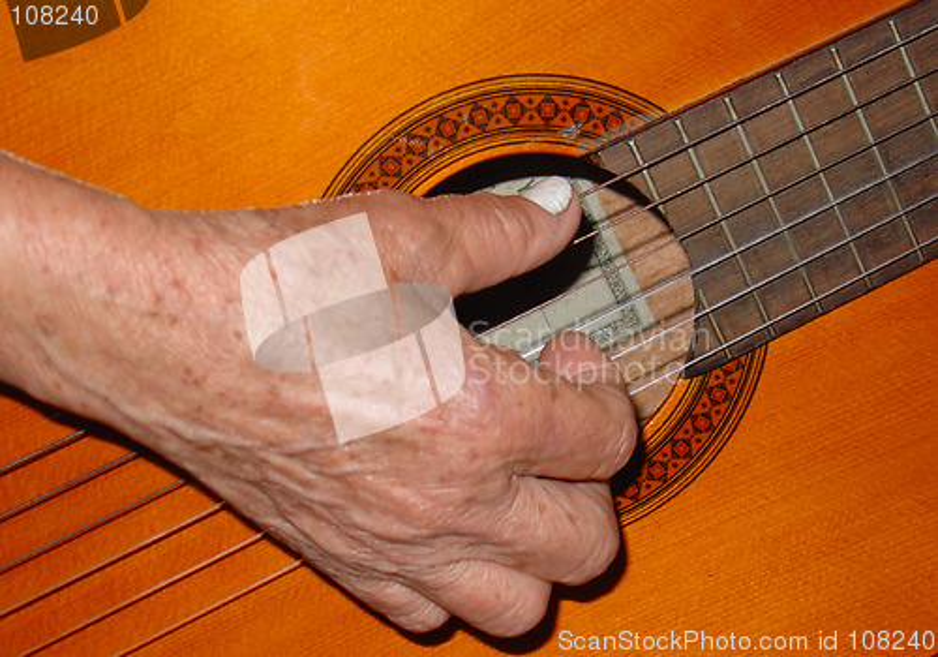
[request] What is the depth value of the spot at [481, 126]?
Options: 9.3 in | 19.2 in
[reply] 9.3 in
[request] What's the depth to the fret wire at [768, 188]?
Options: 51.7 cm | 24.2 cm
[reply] 24.2 cm
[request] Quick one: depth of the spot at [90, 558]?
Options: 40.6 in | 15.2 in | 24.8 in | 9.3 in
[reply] 9.3 in
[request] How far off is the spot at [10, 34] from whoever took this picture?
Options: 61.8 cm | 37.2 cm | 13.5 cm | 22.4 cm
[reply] 22.4 cm
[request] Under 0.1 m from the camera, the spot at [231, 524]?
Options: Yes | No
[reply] No
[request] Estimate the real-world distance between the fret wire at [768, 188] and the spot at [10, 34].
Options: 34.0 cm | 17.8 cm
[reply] 17.8 cm
